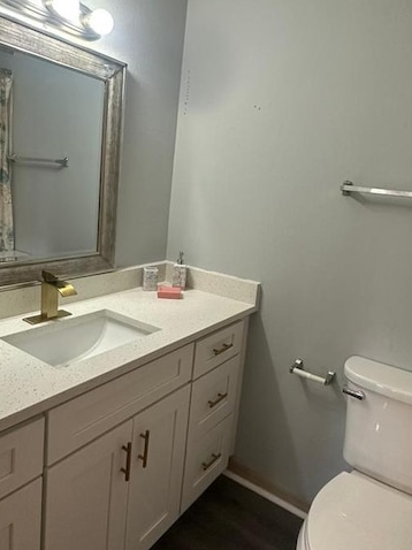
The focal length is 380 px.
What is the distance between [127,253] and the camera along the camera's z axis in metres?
1.81

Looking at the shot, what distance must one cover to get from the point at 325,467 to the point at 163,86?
1855 mm

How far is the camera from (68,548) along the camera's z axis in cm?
111

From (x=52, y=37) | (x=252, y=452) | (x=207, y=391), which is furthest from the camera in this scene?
(x=252, y=452)

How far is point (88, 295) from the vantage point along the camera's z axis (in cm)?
165

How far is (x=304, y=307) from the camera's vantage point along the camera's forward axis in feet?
5.41

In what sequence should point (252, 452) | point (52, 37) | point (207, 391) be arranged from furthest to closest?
1. point (252, 452)
2. point (207, 391)
3. point (52, 37)

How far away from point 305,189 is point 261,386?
0.92 metres

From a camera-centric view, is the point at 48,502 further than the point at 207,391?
No

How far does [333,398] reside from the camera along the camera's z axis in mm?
1646

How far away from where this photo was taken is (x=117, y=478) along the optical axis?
1218 mm

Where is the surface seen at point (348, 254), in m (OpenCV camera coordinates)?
(0.57, -0.09, 1.51)

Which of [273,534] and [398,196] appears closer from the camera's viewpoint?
[398,196]

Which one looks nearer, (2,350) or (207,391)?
(2,350)

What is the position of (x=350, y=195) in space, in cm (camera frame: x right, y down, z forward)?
(57, -32, 147)

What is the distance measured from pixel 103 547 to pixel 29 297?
831 millimetres

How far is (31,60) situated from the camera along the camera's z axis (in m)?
1.26

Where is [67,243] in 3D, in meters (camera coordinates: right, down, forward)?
(-0.55, -0.13, 1.54)

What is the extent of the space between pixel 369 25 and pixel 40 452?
1728 millimetres

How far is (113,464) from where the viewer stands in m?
1.19

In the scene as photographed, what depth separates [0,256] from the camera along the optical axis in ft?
4.33

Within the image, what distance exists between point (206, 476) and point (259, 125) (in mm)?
1536

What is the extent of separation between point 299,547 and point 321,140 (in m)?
1.39
